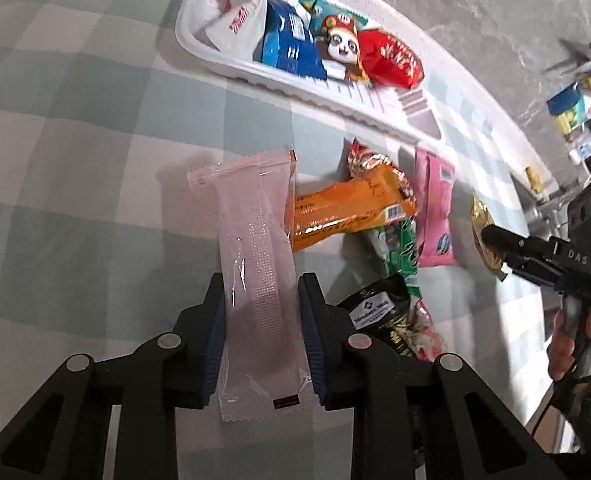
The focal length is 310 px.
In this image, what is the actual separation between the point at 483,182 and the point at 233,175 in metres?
0.437

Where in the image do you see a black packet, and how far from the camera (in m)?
(377, 309), 0.171 m

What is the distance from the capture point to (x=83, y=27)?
13.6 cm

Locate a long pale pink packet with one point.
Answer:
[256, 244]

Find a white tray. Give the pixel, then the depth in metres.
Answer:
(189, 37), 0.147 metres

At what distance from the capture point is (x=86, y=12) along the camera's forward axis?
0.139 meters

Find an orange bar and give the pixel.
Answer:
(348, 212)

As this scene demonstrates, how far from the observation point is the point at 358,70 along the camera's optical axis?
24.9cm

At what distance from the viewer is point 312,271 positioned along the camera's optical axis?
0.181 m

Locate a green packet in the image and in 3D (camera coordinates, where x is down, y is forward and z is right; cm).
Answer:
[397,249], at (0.8, 20.9, 7.2)

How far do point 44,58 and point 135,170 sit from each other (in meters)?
0.107

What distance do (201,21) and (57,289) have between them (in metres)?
0.199

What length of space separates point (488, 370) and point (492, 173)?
1.139 feet

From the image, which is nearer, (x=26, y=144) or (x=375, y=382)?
(x=375, y=382)

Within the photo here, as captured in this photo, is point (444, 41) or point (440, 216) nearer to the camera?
point (440, 216)

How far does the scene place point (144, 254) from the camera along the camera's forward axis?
132 millimetres

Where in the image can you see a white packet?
[239, 12]

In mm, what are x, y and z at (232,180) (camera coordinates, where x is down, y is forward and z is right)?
(-24, 119, -25)

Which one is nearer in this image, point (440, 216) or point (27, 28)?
point (27, 28)

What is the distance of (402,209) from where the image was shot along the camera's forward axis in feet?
0.655

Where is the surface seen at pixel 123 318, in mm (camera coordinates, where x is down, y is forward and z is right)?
(37, 118, -75)

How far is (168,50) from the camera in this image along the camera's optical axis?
0.558ft

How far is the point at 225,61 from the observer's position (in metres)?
0.161
